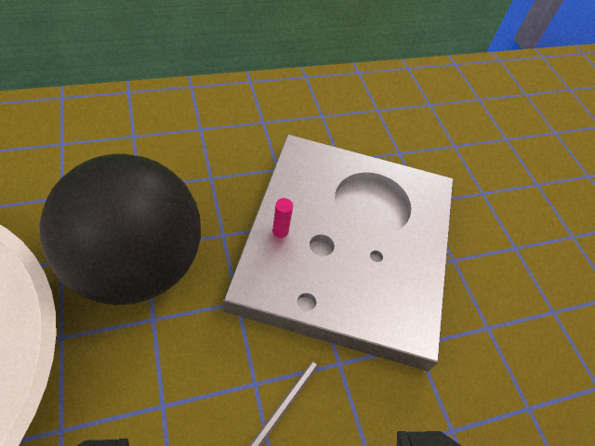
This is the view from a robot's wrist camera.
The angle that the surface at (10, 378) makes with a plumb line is 64 deg.
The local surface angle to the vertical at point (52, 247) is 28 deg.
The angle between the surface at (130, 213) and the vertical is 65 deg.
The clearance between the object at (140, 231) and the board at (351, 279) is 1.7 centimeters.
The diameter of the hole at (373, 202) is 3.7 centimeters.
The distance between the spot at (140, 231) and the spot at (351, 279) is 8.8 centimeters.
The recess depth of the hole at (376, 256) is 0.3 centimeters.
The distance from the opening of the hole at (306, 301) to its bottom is 0.4 centimeters.
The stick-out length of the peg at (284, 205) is 1.9 centimeters.
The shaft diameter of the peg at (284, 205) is 0.7 centimeters.
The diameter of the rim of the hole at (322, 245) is 1.1 centimeters.
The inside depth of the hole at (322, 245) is 0.5 centimeters.
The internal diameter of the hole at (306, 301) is 0.8 centimeters.
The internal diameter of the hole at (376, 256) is 0.6 centimeters.
